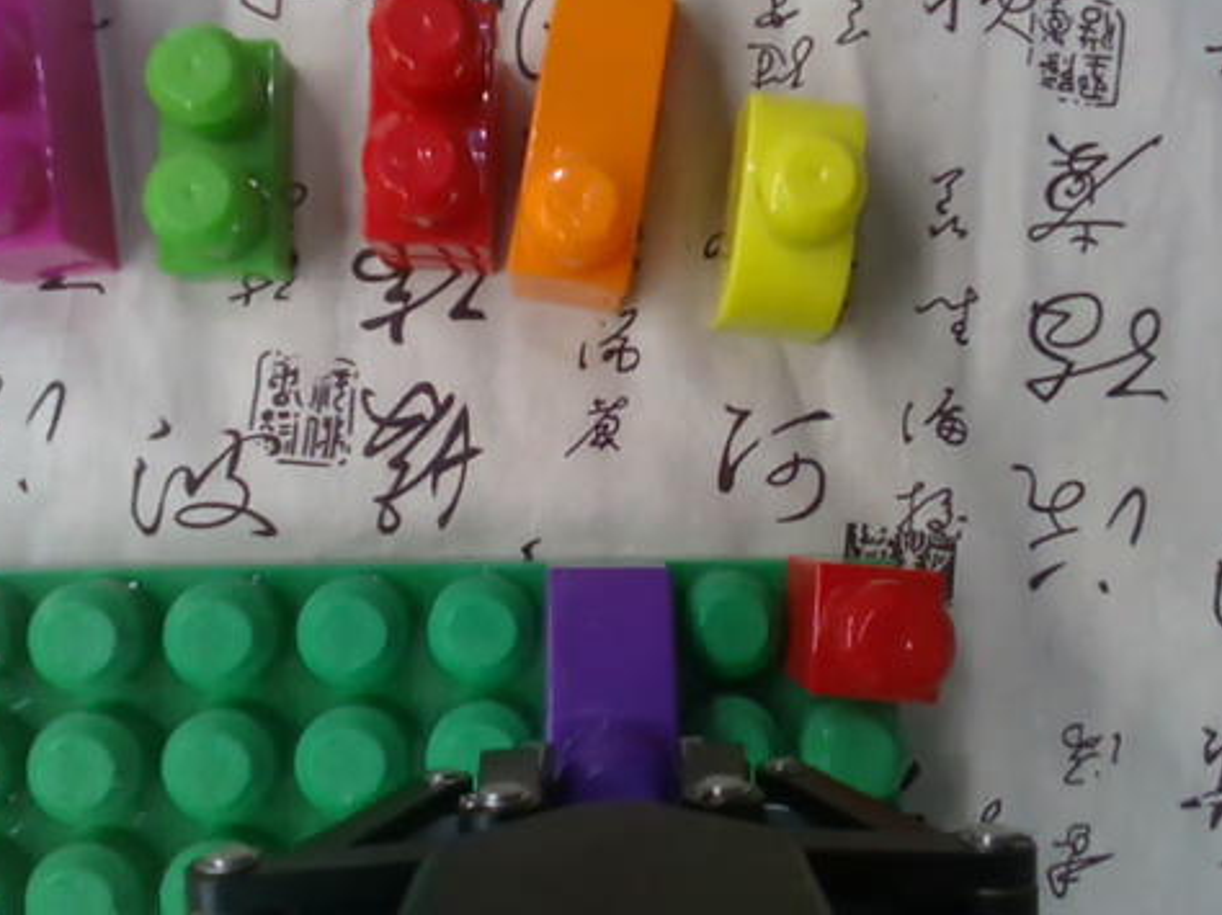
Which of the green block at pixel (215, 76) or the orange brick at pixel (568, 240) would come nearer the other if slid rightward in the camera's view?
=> the green block
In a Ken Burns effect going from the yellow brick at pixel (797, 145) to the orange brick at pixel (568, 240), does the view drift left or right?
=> left
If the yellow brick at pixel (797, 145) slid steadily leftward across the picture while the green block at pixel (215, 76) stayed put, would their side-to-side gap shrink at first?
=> yes
